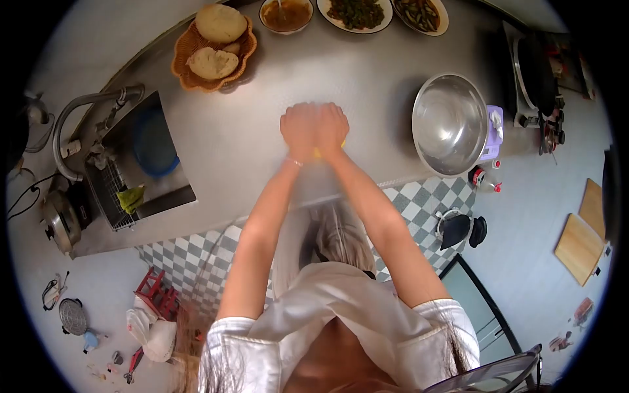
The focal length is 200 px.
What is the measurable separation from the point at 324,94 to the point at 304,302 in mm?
1144

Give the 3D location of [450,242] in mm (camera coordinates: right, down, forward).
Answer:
(1154, 384, 1369)

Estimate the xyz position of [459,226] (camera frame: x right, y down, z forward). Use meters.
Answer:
(1.208, 0.245, 1.316)

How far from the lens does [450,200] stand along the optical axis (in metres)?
1.447

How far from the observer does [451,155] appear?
1.557 ft

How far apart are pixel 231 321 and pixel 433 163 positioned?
55.7 cm

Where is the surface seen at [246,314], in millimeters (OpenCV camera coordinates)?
(-88, 159, 229)

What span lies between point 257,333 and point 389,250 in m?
0.224

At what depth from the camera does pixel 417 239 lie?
1.582 m

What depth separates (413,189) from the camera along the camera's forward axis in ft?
4.538

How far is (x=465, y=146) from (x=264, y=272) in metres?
0.611

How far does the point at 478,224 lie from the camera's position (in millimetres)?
1177

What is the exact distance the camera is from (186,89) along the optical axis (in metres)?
0.341

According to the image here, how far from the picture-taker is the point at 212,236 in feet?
5.086

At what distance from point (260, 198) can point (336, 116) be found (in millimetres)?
231

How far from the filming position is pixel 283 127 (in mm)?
423

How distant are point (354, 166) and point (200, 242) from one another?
1728mm

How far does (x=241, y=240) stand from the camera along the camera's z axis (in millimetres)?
301
